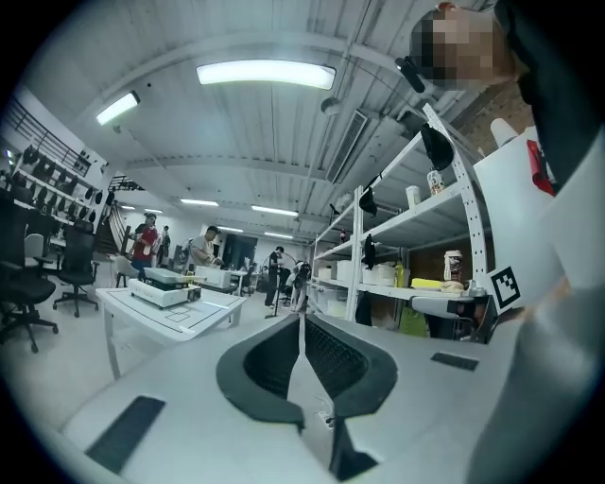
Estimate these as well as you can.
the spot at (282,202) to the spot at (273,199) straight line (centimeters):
26
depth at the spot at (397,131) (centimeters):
114
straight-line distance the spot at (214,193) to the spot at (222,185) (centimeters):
64
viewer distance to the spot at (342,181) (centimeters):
226
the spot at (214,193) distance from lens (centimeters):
366
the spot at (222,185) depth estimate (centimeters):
328
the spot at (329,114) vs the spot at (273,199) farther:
spot at (273,199)
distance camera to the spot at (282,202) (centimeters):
399
